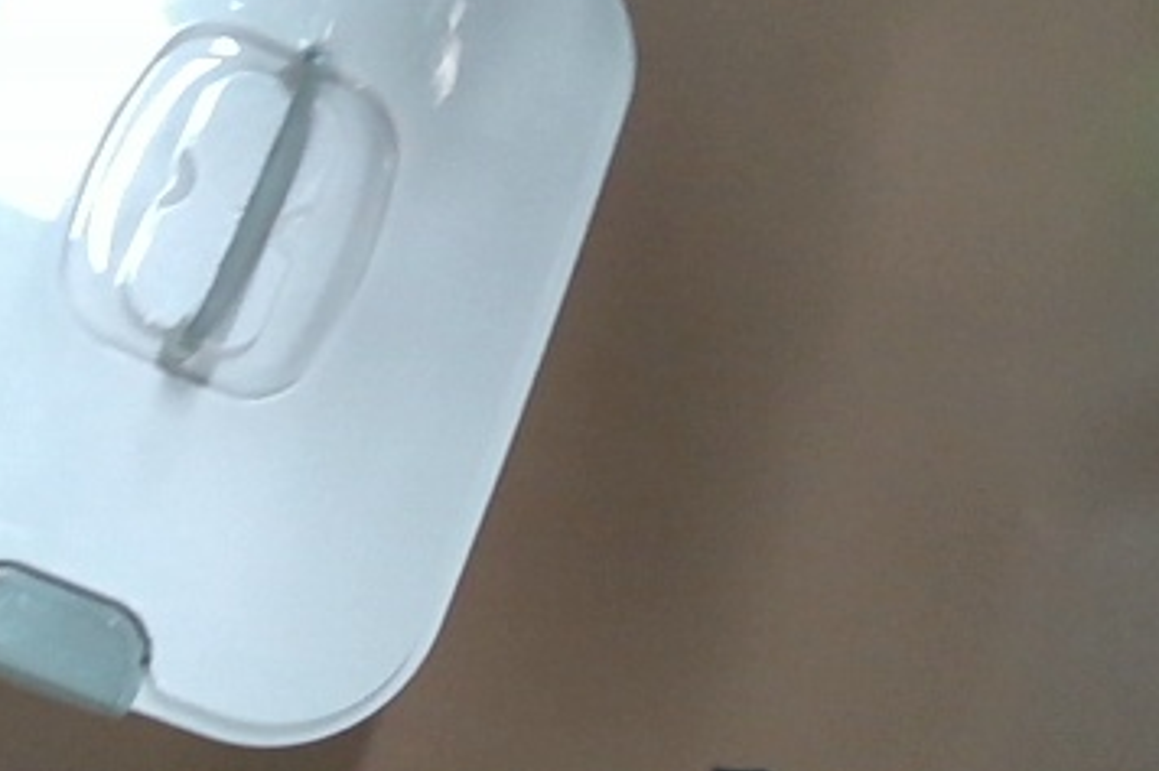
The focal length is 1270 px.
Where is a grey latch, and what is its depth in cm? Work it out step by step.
Position in the image: (17, 626)
Endpoints: (25, 683), (62, 583)
Size in pixels = √((62 - 25)² + (683 - 583)²) = 107 px
Physical size ≈ 3.2 cm
Depth = focal length · physical size / size in pixels = 1270 · 3.2 / 107 = 38.0 cm
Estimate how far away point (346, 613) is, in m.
0.42
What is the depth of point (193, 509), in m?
0.41
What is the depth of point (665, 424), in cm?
62.6
